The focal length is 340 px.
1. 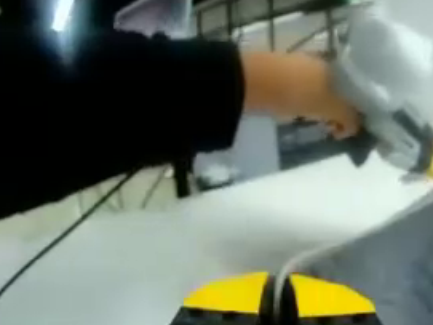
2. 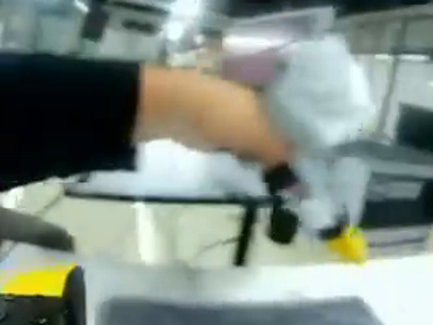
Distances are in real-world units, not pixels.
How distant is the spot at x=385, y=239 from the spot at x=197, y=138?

That's roughly 233.6 cm.

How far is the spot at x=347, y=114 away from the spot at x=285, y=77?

Roughly 5.8 cm.

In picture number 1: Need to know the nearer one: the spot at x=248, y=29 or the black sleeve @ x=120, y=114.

That's the black sleeve @ x=120, y=114.

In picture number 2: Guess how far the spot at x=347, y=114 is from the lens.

It's roughly 25.4 cm from the lens.

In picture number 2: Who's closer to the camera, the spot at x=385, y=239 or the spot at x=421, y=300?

Looks like the spot at x=421, y=300.

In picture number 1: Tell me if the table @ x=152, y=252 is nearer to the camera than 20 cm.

Nope.

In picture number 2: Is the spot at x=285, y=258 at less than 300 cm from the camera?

Yep.

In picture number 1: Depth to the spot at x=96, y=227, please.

I'd estimate 46.8 cm.

